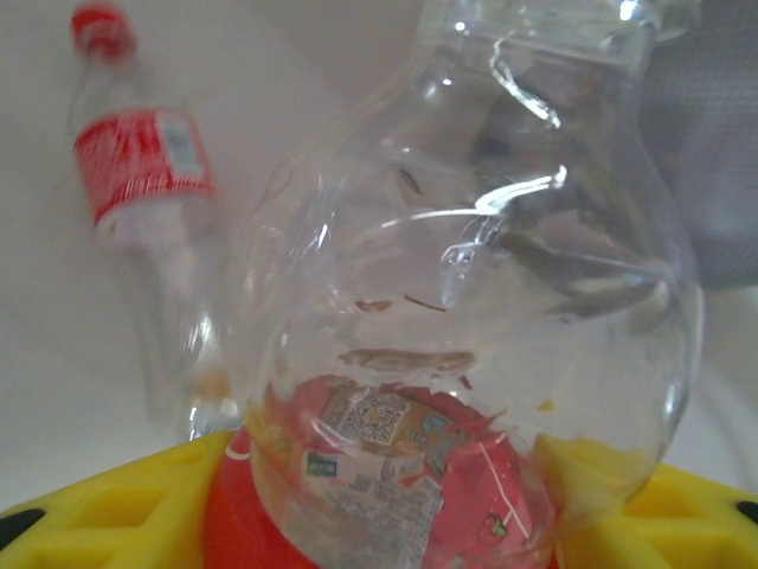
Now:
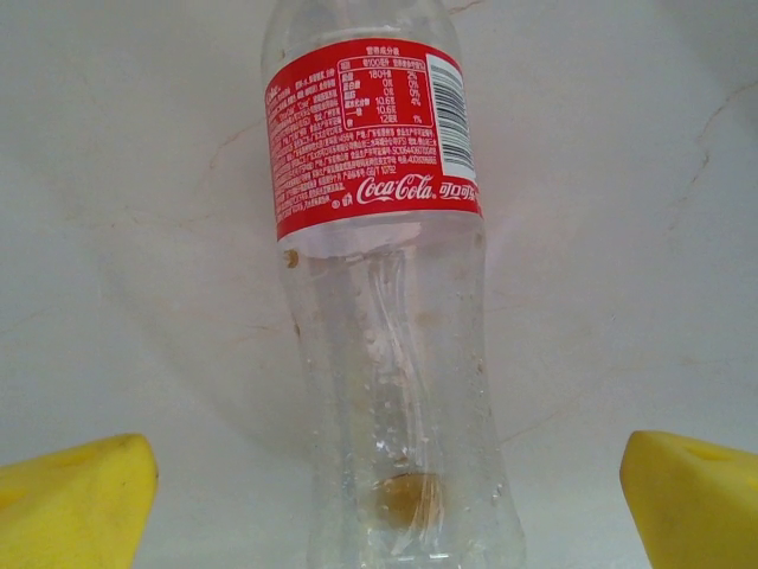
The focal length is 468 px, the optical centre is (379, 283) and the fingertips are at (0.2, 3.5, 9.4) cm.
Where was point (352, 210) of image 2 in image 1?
[123, 199]
